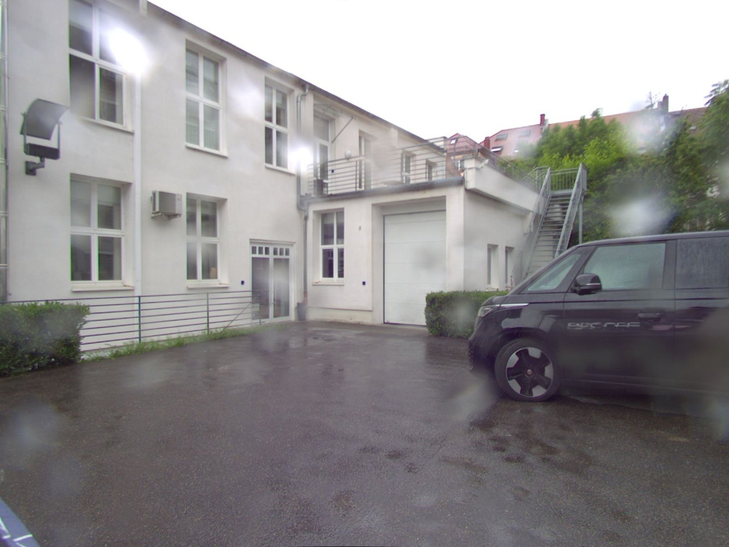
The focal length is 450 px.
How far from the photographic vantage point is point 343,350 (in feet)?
47.3

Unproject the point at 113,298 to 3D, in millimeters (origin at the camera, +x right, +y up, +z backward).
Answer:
(-5694, -551, -10083)

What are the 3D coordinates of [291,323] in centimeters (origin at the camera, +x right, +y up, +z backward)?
(-235, -158, -1459)

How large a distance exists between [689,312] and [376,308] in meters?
9.82

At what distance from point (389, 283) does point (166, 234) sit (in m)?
6.68

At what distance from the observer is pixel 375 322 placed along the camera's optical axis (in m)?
14.0

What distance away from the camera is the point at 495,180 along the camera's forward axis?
44.6 feet

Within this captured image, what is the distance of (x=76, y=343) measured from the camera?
6.93 m

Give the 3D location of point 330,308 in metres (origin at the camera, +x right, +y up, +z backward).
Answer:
(-1.12, -1.11, -14.75)

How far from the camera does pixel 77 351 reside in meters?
6.90

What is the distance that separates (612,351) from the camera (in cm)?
489

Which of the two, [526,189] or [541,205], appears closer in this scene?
[526,189]

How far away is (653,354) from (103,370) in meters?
10.7

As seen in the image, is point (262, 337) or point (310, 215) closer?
point (262, 337)

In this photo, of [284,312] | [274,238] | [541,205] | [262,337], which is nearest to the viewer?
[262,337]

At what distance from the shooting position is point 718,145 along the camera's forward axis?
47.4 ft

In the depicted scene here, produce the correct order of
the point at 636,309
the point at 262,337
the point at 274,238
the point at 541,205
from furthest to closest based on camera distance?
the point at 541,205 → the point at 274,238 → the point at 262,337 → the point at 636,309

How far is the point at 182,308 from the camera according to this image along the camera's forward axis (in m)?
11.5

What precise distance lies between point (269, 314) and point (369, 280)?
3.37 metres

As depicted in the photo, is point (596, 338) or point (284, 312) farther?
point (284, 312)

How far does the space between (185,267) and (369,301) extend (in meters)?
5.39

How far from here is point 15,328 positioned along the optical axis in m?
6.13

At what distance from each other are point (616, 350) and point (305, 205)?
11637 millimetres
